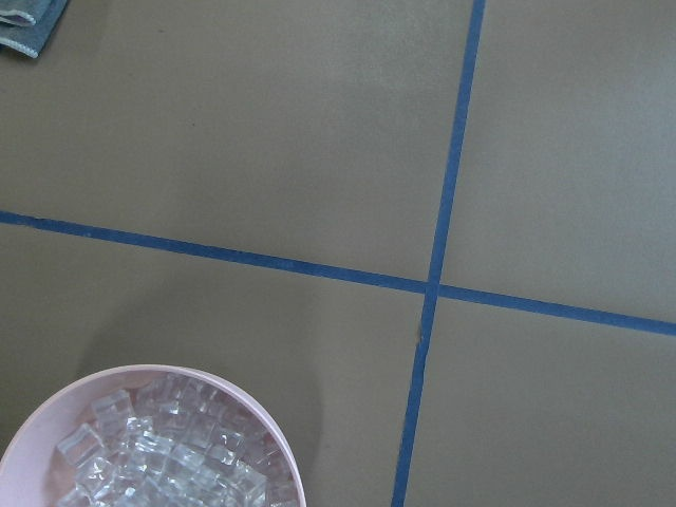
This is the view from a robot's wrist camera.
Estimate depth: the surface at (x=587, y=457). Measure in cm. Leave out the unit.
38.9
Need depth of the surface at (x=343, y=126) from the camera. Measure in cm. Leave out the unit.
40.9
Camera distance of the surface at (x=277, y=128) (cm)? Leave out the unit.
41.1
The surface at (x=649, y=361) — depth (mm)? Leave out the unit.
392
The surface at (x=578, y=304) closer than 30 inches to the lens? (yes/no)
yes
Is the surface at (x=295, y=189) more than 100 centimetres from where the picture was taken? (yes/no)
no
